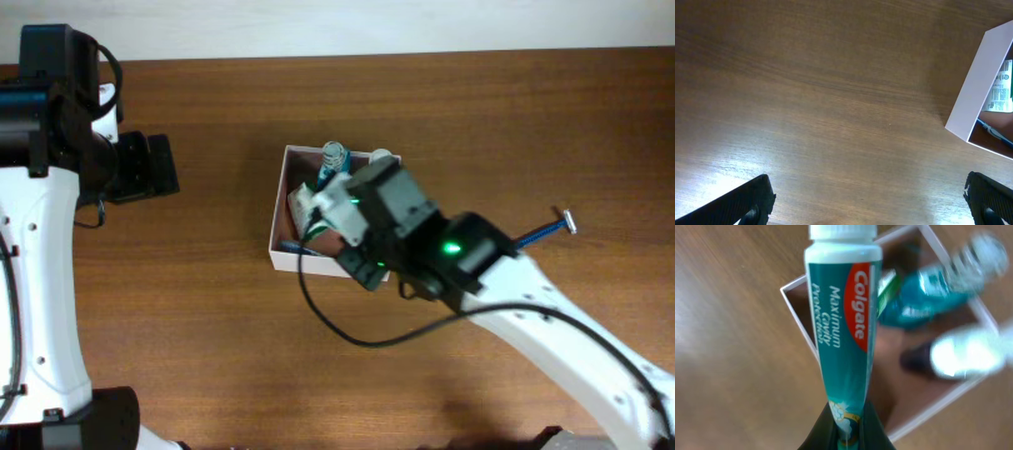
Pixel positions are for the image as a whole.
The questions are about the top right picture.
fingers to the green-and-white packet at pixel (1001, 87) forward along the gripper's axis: 25.3 centimetres
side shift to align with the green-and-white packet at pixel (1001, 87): right: 21.7 centimetres
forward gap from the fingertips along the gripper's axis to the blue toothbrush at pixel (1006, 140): 25.8 centimetres
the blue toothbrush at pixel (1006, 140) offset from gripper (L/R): right: 26.0 centimetres
